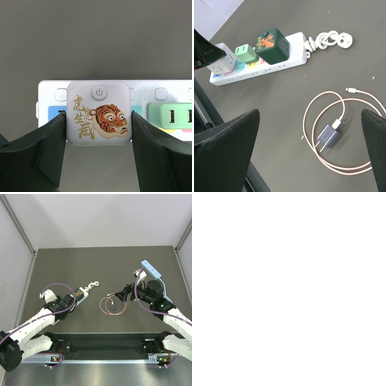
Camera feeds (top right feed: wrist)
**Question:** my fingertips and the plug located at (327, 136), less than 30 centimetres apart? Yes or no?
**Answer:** yes

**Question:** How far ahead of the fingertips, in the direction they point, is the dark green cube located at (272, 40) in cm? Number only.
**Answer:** 23.0

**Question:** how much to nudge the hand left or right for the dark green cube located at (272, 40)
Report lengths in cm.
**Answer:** left 8.5

